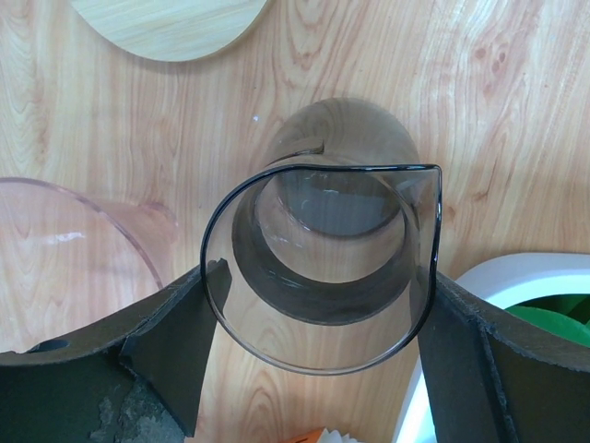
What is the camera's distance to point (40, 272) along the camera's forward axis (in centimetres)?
30.5

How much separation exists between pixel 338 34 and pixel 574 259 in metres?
0.167

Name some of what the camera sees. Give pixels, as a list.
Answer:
- brown-tinted glass cup (328, 249)
- coffee filter (338, 437)

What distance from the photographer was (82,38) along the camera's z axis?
0.780ft

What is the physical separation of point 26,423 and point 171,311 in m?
0.044

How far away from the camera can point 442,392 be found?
11.1cm

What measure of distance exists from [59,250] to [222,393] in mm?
162

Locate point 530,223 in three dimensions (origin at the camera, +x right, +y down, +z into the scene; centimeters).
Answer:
(14.1, 0.1, 22.8)

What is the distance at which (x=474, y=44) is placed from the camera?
0.202m

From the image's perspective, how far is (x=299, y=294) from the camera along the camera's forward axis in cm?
14.5

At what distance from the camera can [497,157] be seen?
21.9 cm

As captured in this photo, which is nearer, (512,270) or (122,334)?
(122,334)

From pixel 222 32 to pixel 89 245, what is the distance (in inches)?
7.00

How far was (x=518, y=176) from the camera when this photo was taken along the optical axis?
0.724ft

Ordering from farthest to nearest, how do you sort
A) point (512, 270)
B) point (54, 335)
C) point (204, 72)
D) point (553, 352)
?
point (54, 335)
point (204, 72)
point (512, 270)
point (553, 352)

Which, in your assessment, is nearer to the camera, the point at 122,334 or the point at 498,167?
the point at 122,334

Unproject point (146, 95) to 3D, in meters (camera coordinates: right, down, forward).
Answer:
(-0.088, -0.075, 0.243)

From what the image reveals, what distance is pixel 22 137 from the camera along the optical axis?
0.878 ft
